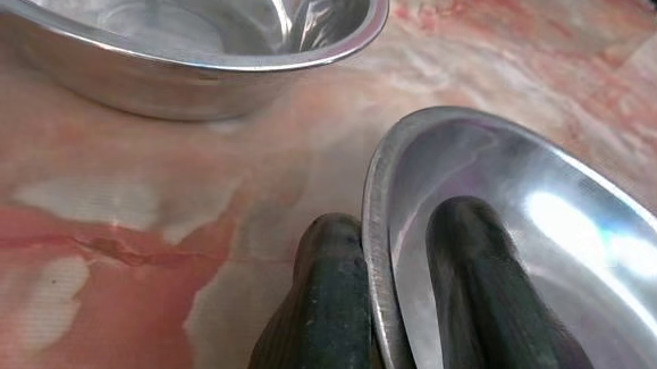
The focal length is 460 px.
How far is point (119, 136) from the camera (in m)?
0.14
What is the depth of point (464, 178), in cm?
16.9
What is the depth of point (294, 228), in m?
0.15
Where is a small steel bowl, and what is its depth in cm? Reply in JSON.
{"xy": [177, 30], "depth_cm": 17.1}
